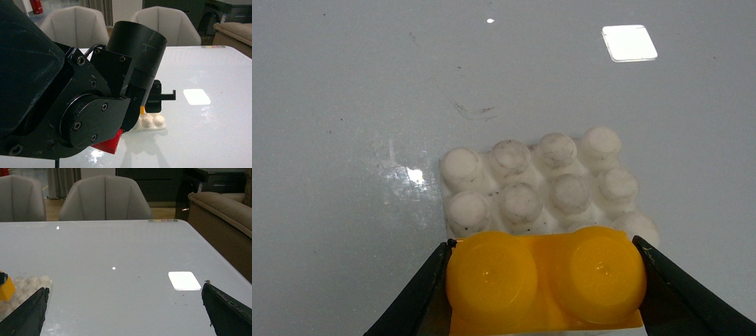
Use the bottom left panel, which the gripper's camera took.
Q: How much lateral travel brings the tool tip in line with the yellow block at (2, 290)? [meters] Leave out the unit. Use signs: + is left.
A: 0.202
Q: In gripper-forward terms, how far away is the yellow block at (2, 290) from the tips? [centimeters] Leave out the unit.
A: 19.5
